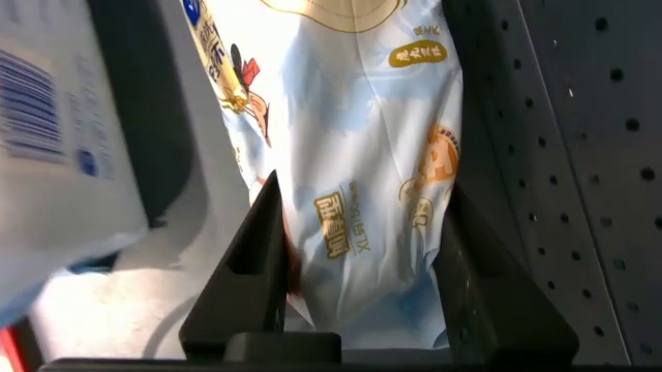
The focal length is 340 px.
Is the surface at (161,39) more remote from the camera than the surface at (481,137)? -> no
Give the depth of the surface at (84,49) relative to the camera. Report lengths in centimetres. -> 14.2 cm
which of the surface at (492,75) and the surface at (645,176) does the camera see from farther away -> the surface at (492,75)
